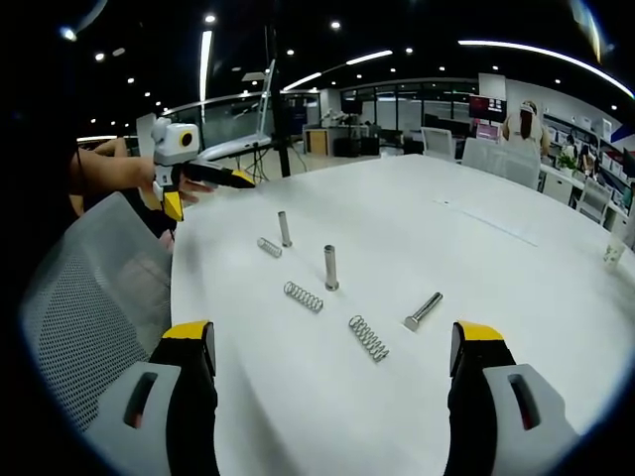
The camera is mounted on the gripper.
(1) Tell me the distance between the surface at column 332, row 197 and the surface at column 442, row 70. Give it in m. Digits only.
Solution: 5.72
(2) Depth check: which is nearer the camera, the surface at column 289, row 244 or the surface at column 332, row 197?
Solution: surface at column 289, row 244
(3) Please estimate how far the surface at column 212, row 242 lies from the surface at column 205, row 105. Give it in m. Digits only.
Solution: 5.89
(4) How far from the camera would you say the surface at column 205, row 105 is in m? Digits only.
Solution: 4.12
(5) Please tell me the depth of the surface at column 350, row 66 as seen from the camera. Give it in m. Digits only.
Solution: 4.50
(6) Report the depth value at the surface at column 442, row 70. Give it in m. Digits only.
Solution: 3.43
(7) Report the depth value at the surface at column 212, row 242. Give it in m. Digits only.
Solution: 0.37
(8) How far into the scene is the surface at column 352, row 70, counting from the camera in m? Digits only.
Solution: 4.70
